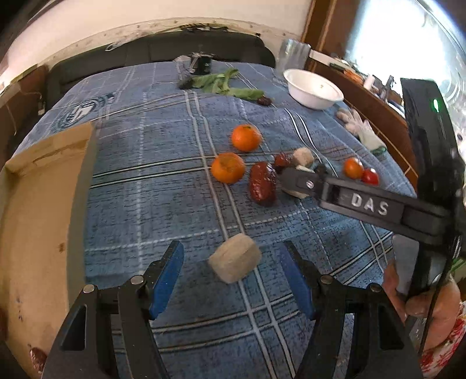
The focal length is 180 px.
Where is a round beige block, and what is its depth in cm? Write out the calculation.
Pixel: (234, 258)
Endpoints: (222, 243), (248, 273)
Apparent span = sqrt((248 - 222)**2 + (273 - 243)**2) = 40 px
Real span ~ 2.7 cm
Distance from the camera = focal length * real span / apparent span = 180 * 2.7 / 40 = 12.2 cm
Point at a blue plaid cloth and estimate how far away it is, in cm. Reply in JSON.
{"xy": [145, 180], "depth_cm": 16.6}
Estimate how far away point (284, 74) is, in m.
0.332
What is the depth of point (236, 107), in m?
0.263
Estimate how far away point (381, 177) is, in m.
0.222
